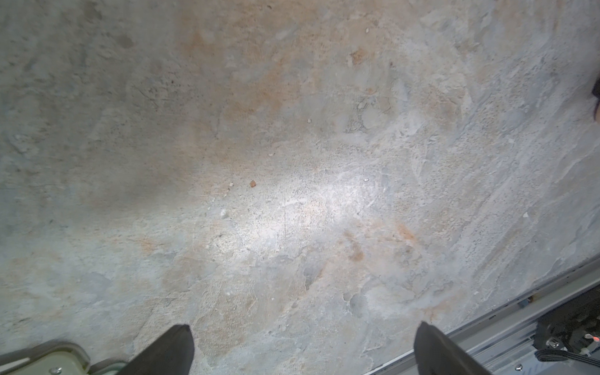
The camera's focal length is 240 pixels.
Find which of the spot at (x=97, y=11) and the spot at (x=281, y=218) lies farther from the camera.
The spot at (x=281, y=218), I'd say.

Which object has the greater depth, the spot at (x=72, y=107) or the spot at (x=586, y=8)?
It would be the spot at (x=586, y=8).

Estimate the camera's range to the spot at (x=156, y=34).
That's 10.7cm.

How far into the scene is the spot at (x=86, y=279), counting from the camera?
It's 13.3cm away.

